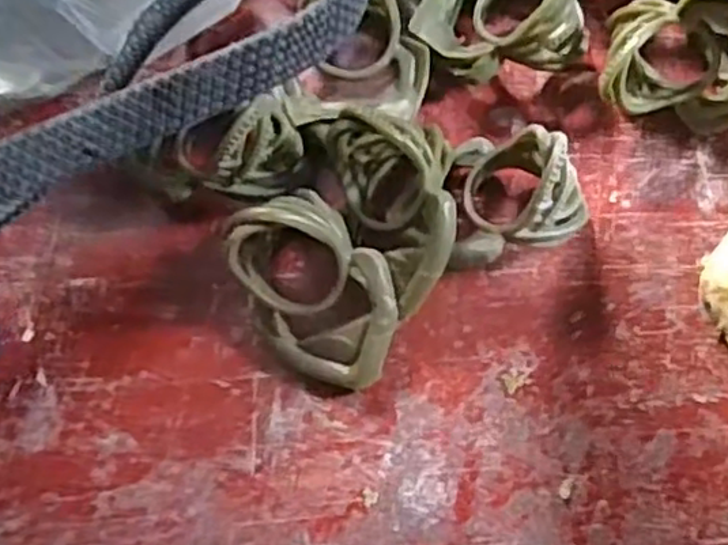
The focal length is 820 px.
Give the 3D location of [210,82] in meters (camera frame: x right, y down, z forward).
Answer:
(-0.023, -0.030, 0.134)

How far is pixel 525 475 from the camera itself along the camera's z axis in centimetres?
17.4

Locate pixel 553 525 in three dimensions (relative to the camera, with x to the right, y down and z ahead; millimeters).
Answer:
(40, 53, 171)

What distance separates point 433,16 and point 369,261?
2.39 inches

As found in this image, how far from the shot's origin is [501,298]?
0.604 feet

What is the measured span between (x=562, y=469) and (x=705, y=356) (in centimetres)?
4.0

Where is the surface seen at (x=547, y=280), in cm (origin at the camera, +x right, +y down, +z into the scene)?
(4.2, 0.2, 18.3)

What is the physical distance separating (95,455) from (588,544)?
0.344ft

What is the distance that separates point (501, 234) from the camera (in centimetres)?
17.1

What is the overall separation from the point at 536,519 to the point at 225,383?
0.240 feet

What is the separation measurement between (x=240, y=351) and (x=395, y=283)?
0.039 metres

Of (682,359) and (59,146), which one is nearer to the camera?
(59,146)

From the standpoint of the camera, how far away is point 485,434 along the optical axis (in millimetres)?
177

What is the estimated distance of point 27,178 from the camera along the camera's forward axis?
0.138 metres

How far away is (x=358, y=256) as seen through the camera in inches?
6.86

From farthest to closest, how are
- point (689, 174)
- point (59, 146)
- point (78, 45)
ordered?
point (689, 174) > point (78, 45) > point (59, 146)

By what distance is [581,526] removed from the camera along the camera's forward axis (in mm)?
170

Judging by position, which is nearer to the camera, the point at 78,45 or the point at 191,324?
the point at 78,45

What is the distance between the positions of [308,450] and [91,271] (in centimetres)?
6.4

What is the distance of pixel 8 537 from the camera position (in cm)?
18.7

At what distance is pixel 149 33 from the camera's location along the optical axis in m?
0.164

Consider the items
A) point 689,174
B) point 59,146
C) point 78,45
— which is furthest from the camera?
point 689,174

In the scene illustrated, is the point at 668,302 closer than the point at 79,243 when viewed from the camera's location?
Yes
